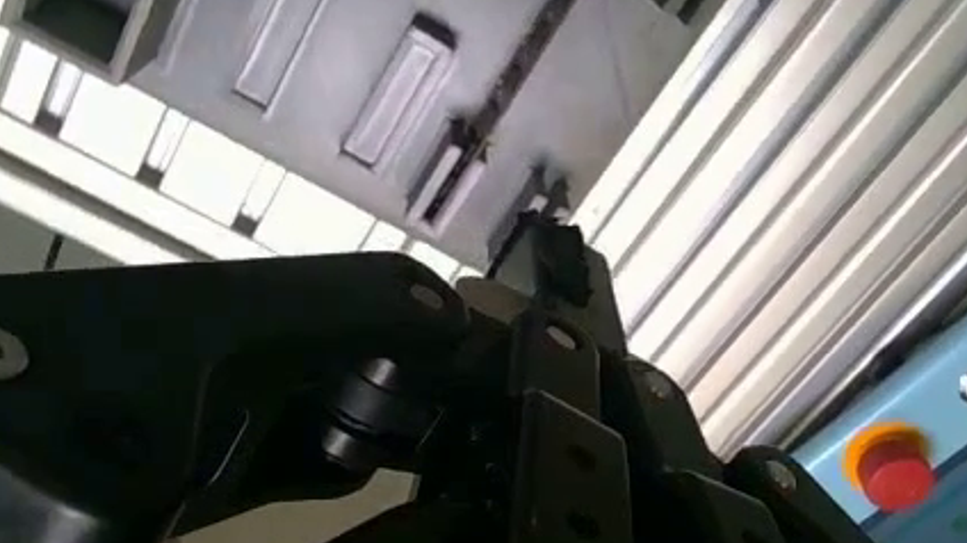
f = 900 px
How wide is the red button where the fingers would close on it? 2.8 centimetres
